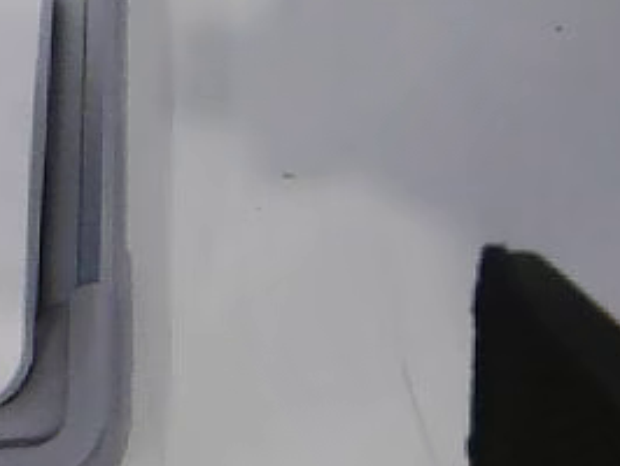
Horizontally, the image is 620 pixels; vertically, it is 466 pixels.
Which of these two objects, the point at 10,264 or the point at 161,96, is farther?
the point at 161,96

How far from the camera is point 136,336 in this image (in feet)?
1.008

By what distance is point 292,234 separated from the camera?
1.034 ft

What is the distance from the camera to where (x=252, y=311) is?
309 millimetres

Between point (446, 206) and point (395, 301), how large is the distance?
1.19 inches

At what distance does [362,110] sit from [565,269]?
0.069m

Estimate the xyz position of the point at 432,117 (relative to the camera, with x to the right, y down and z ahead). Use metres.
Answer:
(0.035, -0.033, 0.324)

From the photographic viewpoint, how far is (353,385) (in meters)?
0.304

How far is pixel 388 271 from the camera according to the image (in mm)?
312

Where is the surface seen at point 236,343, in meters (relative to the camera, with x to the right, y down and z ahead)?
(-0.020, 0.029, 0.307)

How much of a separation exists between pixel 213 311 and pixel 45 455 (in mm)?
58

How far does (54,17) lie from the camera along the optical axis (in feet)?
1.052

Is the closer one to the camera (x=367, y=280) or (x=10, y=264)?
(x=10, y=264)

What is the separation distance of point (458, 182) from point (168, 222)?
8.0 cm

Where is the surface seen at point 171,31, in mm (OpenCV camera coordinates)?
(-41, -59, 332)

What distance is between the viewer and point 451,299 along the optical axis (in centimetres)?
31.0

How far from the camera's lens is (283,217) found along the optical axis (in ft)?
1.038

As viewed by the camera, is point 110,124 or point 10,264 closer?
point 10,264

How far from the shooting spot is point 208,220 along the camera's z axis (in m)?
0.316

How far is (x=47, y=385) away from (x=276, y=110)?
0.099 meters

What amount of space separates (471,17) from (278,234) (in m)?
0.086
